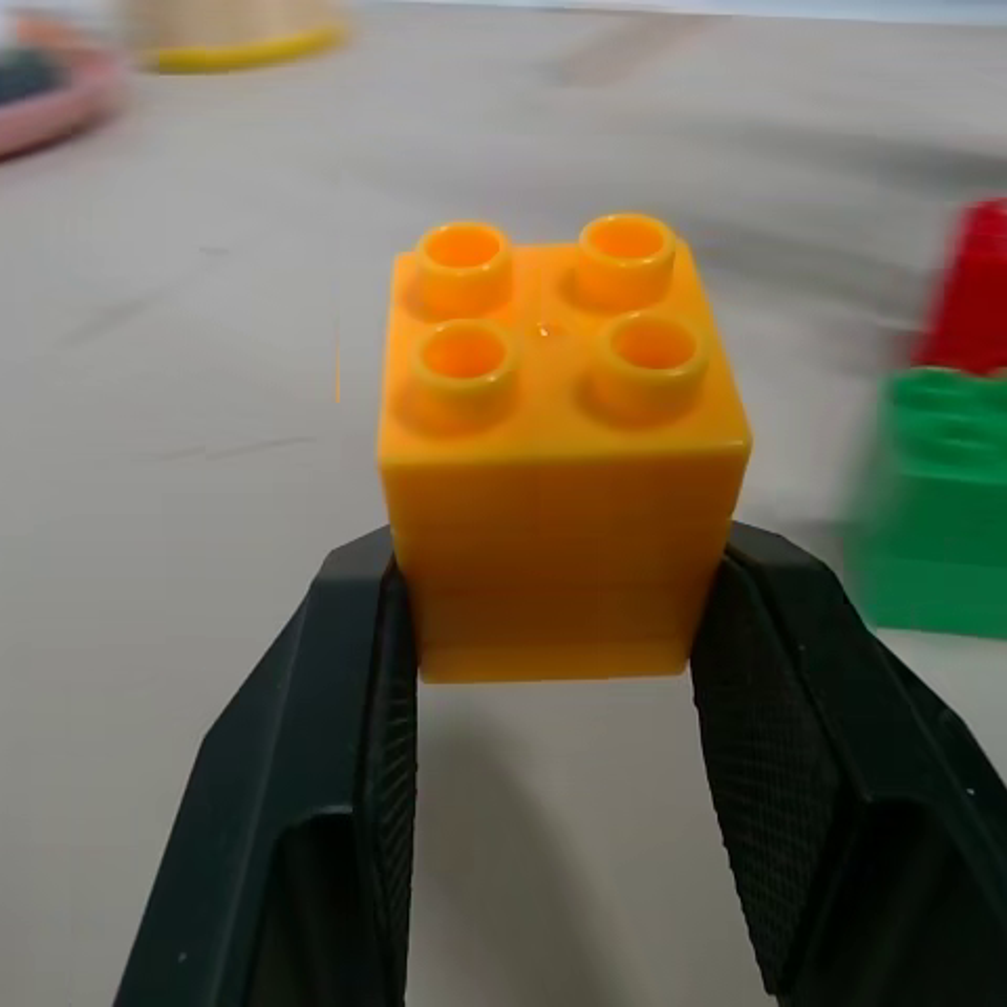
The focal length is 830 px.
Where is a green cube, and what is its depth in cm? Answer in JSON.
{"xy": [984, 481], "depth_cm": 13.7}
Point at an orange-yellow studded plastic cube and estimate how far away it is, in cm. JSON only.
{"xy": [565, 439], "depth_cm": 7.2}
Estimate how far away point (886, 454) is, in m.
0.153
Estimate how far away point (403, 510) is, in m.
0.077
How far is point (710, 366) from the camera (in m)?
0.077
